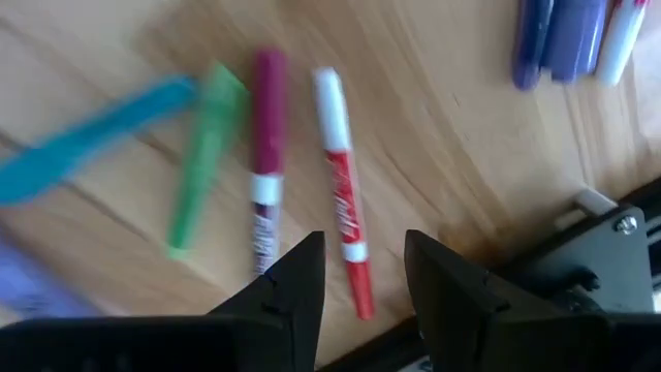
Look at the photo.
Out of point <581, 24> and point <599, 140>, the one further from the camera is point <599, 140>.
Along the optical axis, point <196, 82> is offset behind point <290, 321> by 6.5 centimetres.
The distance of the red marker at <343, 211> from point <290, 321> is about 10.0 centimetres.
Of the red marker at <343, 211> and point <293, 306>, the one with the larger depth is the red marker at <343, 211>.
The distance between the camera and point <399, 236> comes out to 18.1 centimetres.
Seen from the camera, point <203, 220> lies at a depth of 15.3 centimetres.
